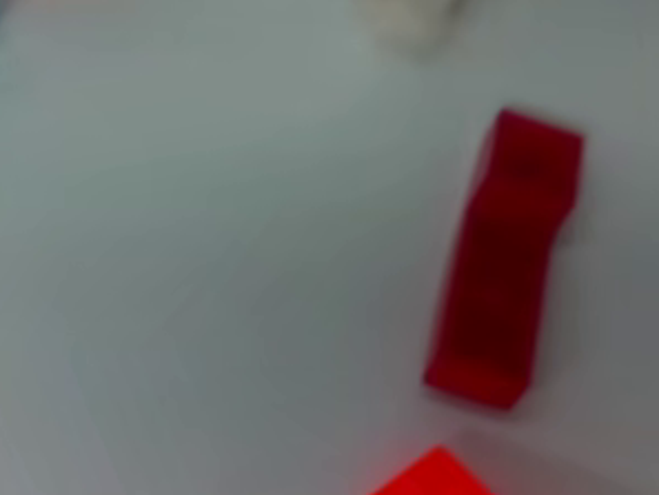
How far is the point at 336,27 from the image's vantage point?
243 millimetres

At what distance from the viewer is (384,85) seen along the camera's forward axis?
0.794 ft

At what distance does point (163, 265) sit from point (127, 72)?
3.6 cm

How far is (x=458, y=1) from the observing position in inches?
9.72

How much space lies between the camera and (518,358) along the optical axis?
22.2 cm

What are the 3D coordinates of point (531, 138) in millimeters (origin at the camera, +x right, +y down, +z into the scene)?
(35, -19, 234)

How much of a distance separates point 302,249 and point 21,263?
0.158 ft

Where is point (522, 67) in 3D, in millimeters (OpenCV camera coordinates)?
(35, -33, 247)

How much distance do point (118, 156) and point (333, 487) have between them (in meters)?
0.07

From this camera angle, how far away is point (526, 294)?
0.743 ft

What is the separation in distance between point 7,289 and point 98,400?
2.4cm

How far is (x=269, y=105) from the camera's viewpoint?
0.24 metres

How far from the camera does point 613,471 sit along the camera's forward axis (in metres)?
0.23

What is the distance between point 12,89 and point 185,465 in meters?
0.07

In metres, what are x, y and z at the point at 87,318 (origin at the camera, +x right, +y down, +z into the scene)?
(-0.040, 0.012, 0.223)

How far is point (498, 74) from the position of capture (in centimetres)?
24.6

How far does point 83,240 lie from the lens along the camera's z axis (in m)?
0.23

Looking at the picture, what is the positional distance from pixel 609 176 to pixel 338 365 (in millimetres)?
60
